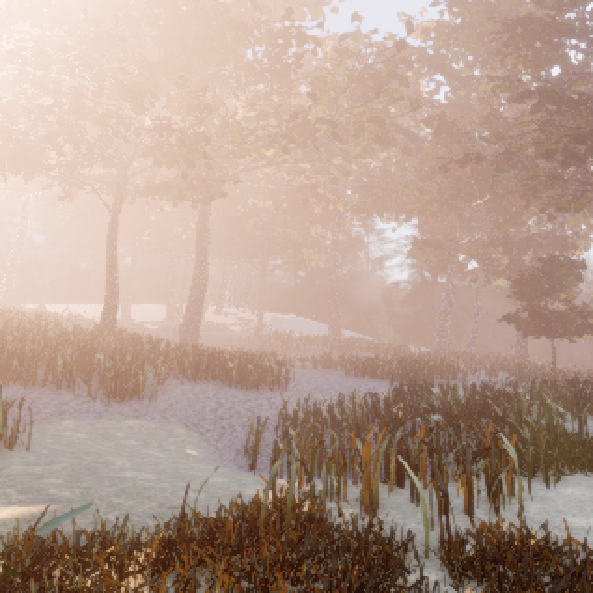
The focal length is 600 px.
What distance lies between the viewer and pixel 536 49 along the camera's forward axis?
120 ft

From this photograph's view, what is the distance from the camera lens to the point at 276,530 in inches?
291

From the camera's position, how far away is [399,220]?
6606 centimetres

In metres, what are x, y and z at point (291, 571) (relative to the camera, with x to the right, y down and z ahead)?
(-0.08, 2.65, 6.65)

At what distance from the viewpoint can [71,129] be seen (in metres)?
28.4

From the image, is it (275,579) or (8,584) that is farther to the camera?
(275,579)

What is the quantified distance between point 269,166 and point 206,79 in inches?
556

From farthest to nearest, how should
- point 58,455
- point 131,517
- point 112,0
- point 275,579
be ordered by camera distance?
1. point 112,0
2. point 58,455
3. point 131,517
4. point 275,579

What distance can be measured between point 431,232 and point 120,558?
183ft

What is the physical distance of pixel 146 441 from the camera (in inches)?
627

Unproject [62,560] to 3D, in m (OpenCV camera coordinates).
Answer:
(-2.20, 2.37, 6.02)

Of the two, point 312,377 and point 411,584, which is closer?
point 411,584

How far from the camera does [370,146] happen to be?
43606 mm

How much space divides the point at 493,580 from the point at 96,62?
1134 inches

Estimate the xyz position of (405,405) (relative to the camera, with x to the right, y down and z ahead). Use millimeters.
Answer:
(3447, 3257, 20516)

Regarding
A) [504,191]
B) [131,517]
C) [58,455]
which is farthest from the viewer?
[504,191]

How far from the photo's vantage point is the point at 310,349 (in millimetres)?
55410

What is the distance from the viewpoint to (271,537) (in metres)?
8.05

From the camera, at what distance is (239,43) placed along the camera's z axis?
112ft

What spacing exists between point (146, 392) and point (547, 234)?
43.4 metres

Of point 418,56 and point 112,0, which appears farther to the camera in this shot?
point 418,56

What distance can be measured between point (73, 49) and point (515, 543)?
2808 cm

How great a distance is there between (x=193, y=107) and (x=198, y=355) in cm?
1204
